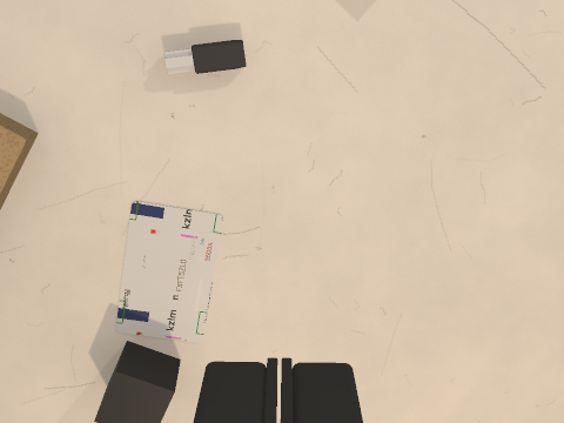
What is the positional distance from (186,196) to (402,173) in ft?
0.423

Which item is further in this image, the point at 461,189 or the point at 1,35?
the point at 461,189

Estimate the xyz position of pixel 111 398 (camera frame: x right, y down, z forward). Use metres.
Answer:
(-0.099, 0.108, 0.353)

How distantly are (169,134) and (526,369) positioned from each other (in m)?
0.281

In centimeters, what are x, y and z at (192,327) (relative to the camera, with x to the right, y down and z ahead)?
(-5.6, 7.2, 38.1)

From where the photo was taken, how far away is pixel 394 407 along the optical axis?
16.14 inches

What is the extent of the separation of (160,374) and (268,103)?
0.172 metres

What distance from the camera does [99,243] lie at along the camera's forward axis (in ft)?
1.189

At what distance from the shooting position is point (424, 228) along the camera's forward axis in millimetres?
373

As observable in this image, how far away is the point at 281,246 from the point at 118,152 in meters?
0.110

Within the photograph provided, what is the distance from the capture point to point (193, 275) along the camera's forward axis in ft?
1.218

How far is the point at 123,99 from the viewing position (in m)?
0.339

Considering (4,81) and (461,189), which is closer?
(4,81)

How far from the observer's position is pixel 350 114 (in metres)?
0.349

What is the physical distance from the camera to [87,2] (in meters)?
0.323

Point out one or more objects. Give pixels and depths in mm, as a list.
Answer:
- card (168,272): 370 mm
- plug (207,58): 324 mm
- cube (139,387): 352 mm

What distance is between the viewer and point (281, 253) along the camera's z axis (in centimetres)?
37.2
